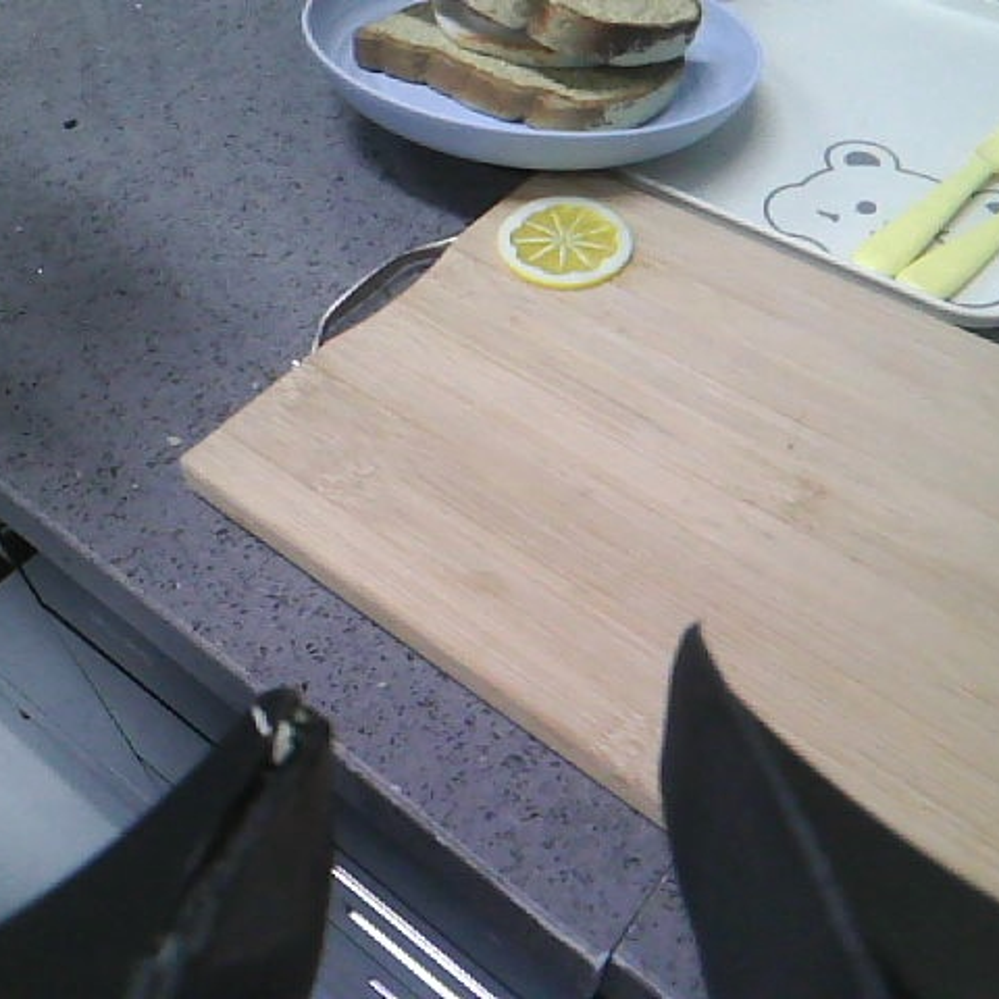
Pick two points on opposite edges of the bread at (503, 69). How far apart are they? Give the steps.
Actual size: about 15.6 cm
Endpoints: (355, 35), (665, 106)
Size in the image = sqrt((665 - 355)^2 + (106 - 35)^2) = 318 px
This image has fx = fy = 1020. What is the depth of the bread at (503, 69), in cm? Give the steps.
Distance from the camera = focal length * actual size / size in the image = 1020 * 15.6 / 318 = 50.0 cm
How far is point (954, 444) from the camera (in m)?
0.371
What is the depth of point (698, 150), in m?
0.511
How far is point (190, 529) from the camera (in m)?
0.369
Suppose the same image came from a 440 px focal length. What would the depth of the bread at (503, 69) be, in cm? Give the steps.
Distance from the camera = focal length * actual size / size in the image = 440 * 15.6 / 318 = 21.6 cm
